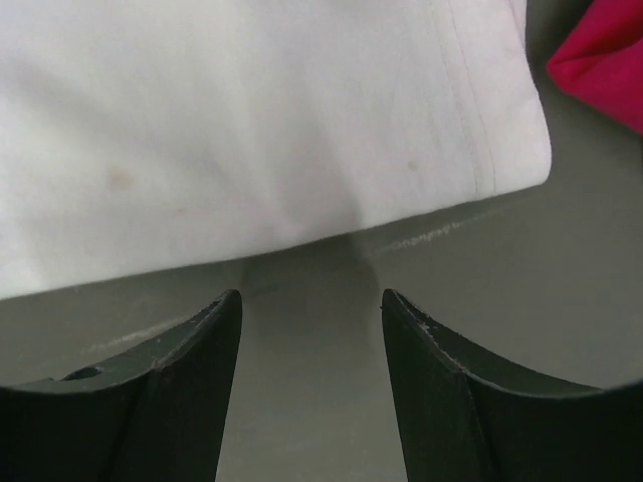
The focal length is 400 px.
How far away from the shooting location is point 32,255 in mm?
143

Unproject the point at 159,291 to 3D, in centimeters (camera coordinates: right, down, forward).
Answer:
(-6.3, 1.8, 15.2)

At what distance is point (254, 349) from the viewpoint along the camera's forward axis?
0.533 ft

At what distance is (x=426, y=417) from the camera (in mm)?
91

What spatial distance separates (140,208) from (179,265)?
0.03 metres

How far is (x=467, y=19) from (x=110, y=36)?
116 millimetres

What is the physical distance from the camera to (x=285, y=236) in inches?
5.69

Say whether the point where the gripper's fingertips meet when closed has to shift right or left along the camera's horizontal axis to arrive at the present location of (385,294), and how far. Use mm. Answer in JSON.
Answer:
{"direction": "right", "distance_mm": 28}

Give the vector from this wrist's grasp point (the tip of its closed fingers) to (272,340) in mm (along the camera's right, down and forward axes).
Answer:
(-16, 20, 13)

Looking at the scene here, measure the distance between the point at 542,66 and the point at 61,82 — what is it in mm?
165

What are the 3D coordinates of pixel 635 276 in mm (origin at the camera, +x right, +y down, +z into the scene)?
(135, 14, 167)

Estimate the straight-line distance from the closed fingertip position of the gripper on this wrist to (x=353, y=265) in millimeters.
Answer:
21

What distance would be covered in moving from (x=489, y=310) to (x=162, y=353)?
0.437 ft

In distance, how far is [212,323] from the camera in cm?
10.6

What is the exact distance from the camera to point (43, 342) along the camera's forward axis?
6.05 inches

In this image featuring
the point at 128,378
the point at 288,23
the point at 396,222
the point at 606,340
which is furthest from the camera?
the point at 606,340

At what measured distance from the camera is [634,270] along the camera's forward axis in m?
0.17

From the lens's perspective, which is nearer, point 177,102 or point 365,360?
point 177,102

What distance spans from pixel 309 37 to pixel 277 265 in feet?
0.27

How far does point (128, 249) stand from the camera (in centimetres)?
14.4

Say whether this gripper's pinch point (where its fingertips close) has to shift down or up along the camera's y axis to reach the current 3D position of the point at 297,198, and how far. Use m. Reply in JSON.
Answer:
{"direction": "up", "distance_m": 0.037}

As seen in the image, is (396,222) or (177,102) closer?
(177,102)

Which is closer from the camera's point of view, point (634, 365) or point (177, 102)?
point (177, 102)

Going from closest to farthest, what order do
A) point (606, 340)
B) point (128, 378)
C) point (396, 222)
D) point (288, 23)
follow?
point (128, 378), point (288, 23), point (396, 222), point (606, 340)

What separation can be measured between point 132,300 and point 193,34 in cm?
9.9

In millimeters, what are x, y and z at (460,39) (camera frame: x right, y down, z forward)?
(47, -69, 130)

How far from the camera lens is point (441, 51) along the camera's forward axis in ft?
0.43
